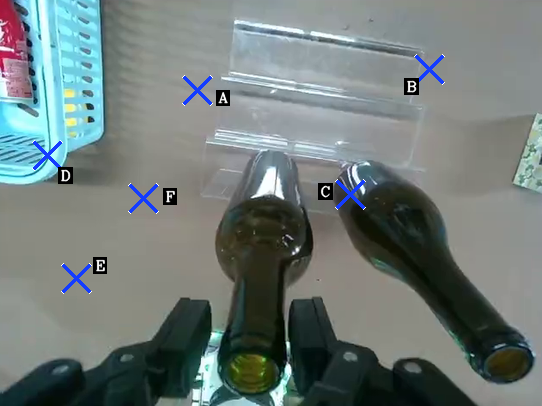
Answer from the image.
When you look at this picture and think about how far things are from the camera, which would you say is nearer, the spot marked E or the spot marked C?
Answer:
spot marked C
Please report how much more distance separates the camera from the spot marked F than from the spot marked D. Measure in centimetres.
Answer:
19.8
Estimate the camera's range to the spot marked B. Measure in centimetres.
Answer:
52.5
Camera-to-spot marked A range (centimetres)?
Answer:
54.5
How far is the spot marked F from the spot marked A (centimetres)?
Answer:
21.6
